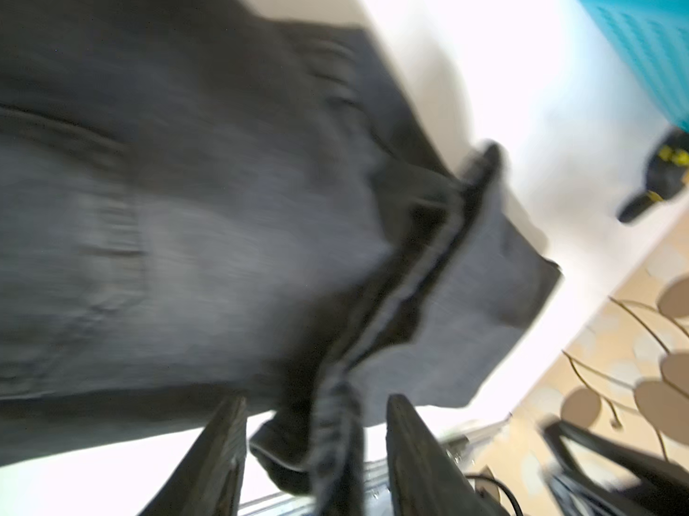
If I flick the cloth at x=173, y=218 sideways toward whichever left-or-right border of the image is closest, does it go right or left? left
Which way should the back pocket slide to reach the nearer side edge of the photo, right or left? left
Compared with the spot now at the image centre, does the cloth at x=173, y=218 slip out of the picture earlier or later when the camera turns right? earlier
